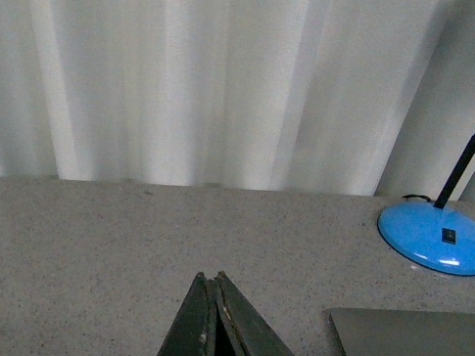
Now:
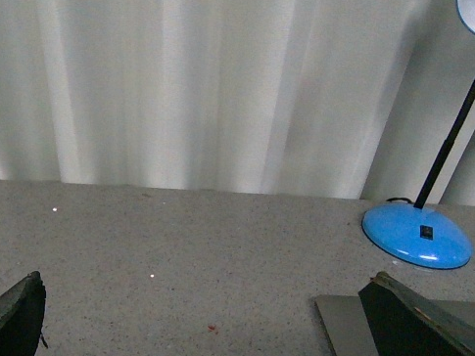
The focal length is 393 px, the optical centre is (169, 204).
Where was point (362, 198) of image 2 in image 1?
[377, 194]
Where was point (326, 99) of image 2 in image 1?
[342, 89]
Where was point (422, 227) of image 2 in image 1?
[444, 230]
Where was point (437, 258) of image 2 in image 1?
[459, 263]
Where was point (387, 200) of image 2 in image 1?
[403, 197]
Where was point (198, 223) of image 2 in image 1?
[203, 224]
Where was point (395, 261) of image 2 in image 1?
[413, 266]
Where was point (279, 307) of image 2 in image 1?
[291, 321]
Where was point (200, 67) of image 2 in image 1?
[205, 57]
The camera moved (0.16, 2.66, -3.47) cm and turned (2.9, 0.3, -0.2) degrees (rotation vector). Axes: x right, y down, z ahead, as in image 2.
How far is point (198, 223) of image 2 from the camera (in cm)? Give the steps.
Same point in image 1: (203, 224)
Lens distortion: small
Without the rotation = (203, 224) rotated by (-2.9, -0.3, 0.2) degrees = (201, 244)
Shift in y = 244 - 223 = 21 px
Pixels from centre = 244 - 204 = 40 px
Depth = (focal length * move down - pixels from centre * move ahead) / shift = (393 * 2.66 - 40 * (-3.47)) / 21 = (1045.38 - (-138.8)) / 21 = 1184.18 / 21 = 56.4 cm
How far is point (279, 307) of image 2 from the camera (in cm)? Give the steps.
Same point in image 1: (291, 321)
Lens distortion: small
Without the rotation = (291, 321) rotated by (-2.9, -0.3, 0.2) degrees = (290, 343)
Shift in y = 343 - 307 = 36 px
Pixels from centre = 343 - 204 = 139 px
Depth = (focal length * move down - pixels from centre * move ahead) / shift = (393 * 2.66 - 139 * (-3.47)) / 36 = (1045.38 - (-482.33)) / 36 = 1527.71 / 36 = 42.4 cm
